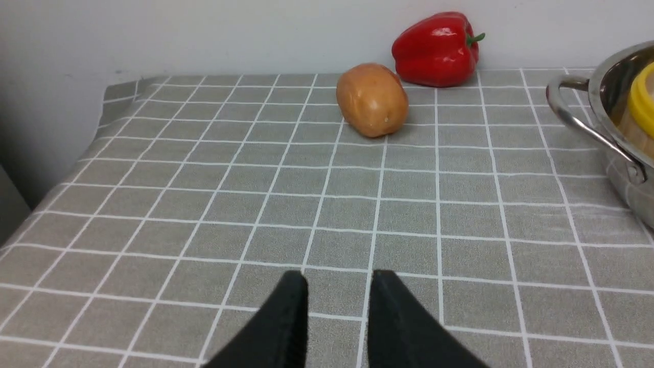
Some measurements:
Question: Can you tell me whether the pot located at (627,164) or the pepper located at (435,51) is closer to the camera?
Answer: the pot

Question: The potato located at (371,93) width (cm)?
Answer: roughly 6 cm

Question: Estimate the distance between the camera and the lid located at (639,108). Give it in cm.
Answer: roughly 31 cm

Question: Camera-to-potato located at (371,93) range (cm)?
Answer: roughly 41 cm

